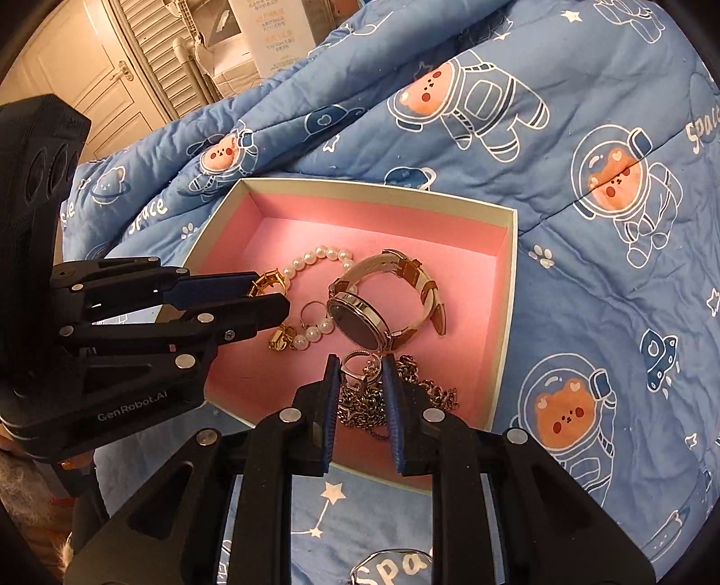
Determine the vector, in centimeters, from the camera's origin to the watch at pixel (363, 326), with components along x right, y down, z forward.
(0.2, 1.8, 14.0)
